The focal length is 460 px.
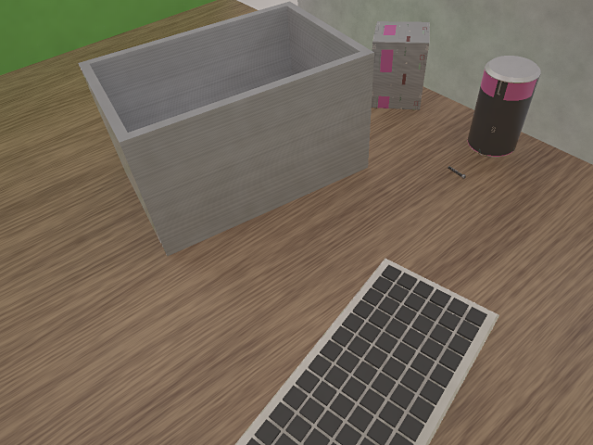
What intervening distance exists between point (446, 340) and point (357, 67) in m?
0.32

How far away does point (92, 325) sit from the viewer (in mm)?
498

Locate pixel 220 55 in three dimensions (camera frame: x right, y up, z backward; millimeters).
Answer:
(-105, 234, -640)

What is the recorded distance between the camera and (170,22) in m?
1.06

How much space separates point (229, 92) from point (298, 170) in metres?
0.19

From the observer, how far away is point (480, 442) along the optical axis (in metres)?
0.39

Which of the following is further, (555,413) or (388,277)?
(388,277)

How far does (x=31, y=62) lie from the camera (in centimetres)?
95.7

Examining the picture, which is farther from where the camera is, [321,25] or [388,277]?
[321,25]

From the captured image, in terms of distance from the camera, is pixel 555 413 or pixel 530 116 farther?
pixel 530 116

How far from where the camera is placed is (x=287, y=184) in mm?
590

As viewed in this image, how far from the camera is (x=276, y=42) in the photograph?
671 mm

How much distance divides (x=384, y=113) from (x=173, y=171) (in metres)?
0.39

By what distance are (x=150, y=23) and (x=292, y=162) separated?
714 millimetres

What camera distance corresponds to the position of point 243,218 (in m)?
0.59

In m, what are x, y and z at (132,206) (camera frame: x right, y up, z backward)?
(-0.226, 0.022, -0.629)

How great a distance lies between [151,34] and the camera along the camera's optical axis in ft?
3.36
